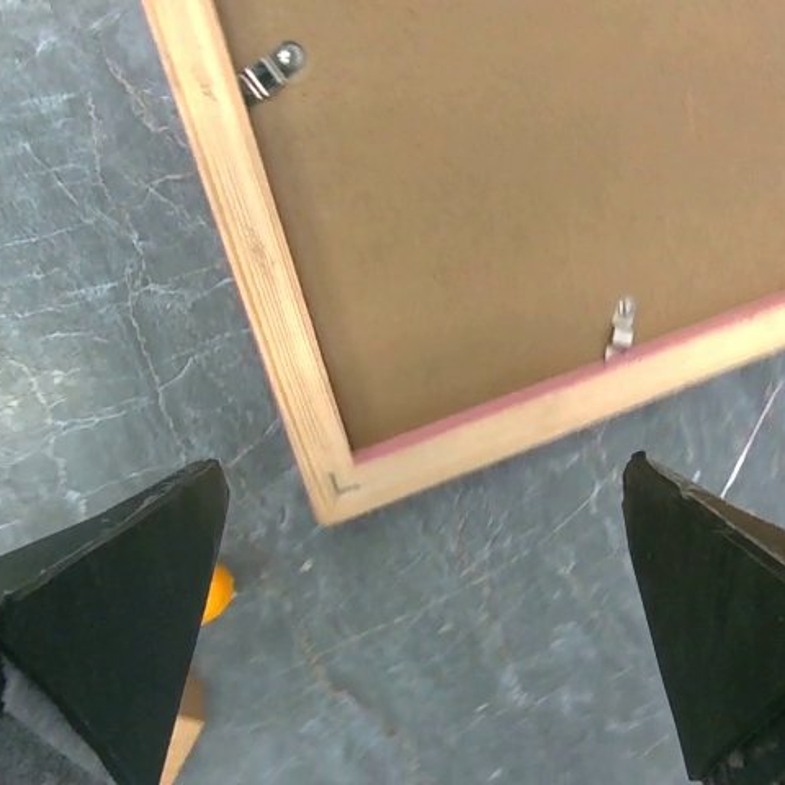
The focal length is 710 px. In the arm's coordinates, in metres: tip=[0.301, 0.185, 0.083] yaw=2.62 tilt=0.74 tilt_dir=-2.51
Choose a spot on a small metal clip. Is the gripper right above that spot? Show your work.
Small metal clip: pixel (272, 72)
Where the gripper would land: (348, 407)
Gap right in the picture ≈ -0.019 m
Gap up in the picture ≈ 0.091 m
Picture right, in the arm's axes = (cos(yaw), sin(yaw)) = (cos(2.62), sin(2.62)) = (-0.867, 0.498)
Picture up, in the arm's axes = (-sin(yaw), cos(yaw)) = (-0.498, -0.867)
Move = gap right * picture right + gap up * picture up = -0.019 * (-0.867, 0.498) + 0.091 * (-0.498, -0.867) = (-0.029, -0.088) m
Target = tip + move = (0.301, 0.185) + (-0.029, -0.088) = (0.272, 0.097) m
Length of the move = sqrt((-0.029)^2 + (-0.088)^2) = 0.093 m
Lined up (within 0.02 m)? 0.093 >= 0.02, so no
